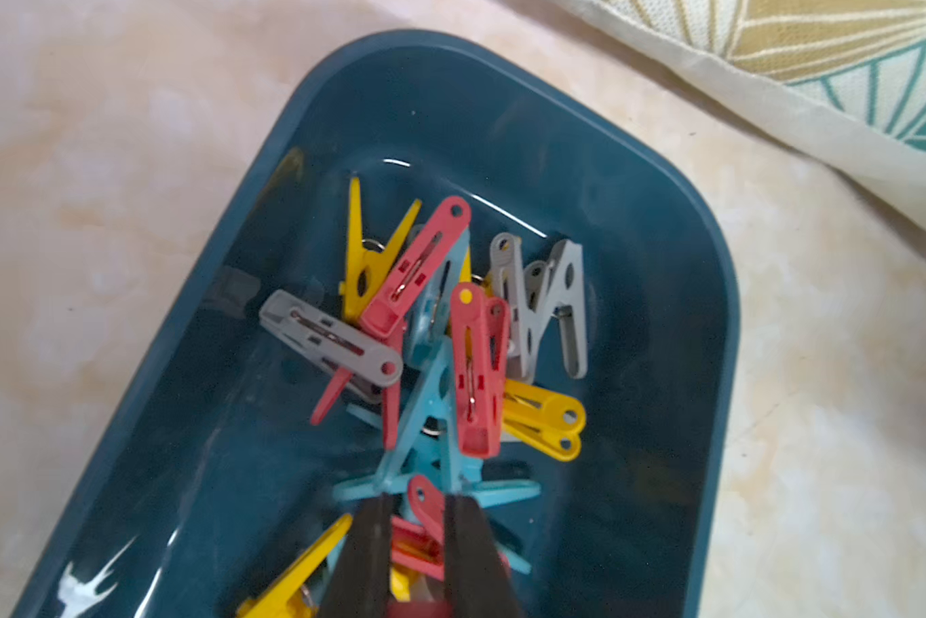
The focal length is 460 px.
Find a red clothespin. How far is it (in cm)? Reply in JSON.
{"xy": [478, 314], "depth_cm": 15.7}
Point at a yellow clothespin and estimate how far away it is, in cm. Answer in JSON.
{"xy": [541, 413], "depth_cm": 16.1}
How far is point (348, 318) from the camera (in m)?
0.172
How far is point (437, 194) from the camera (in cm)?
20.1
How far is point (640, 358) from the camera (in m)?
0.183
